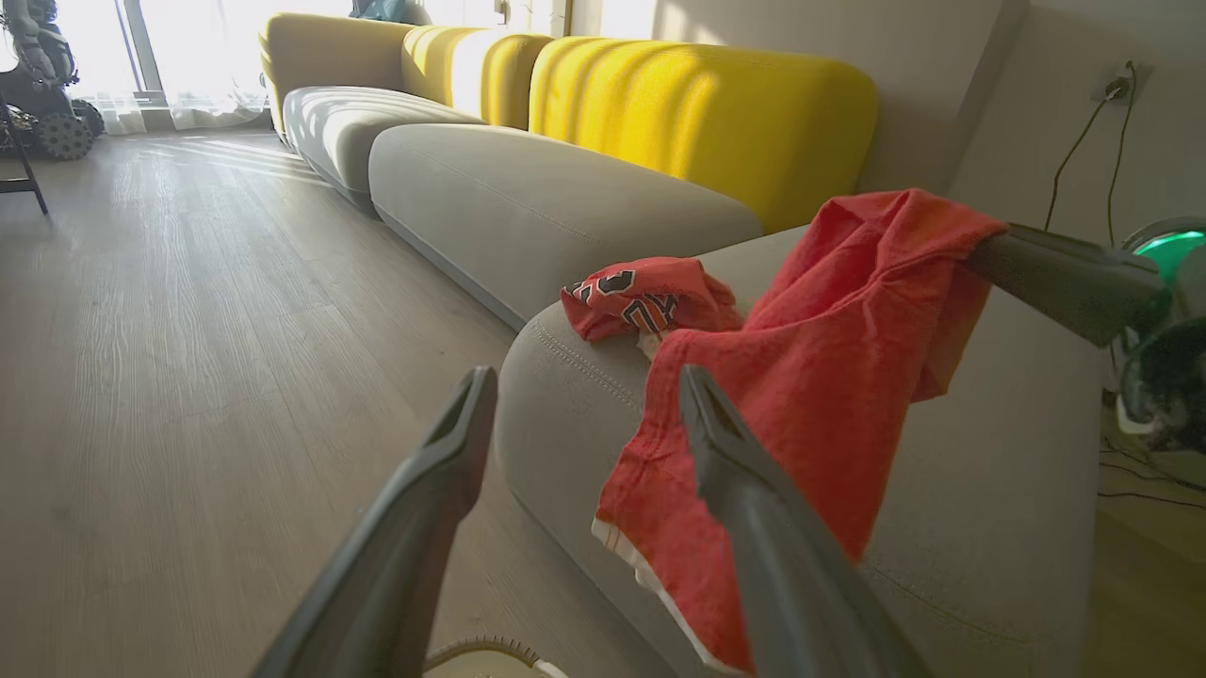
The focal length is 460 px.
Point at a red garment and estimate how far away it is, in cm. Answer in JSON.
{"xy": [655, 295], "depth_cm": 42.5}
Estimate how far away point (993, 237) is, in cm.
16.7
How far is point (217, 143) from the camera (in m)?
2.526
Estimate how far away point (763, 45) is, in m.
1.345
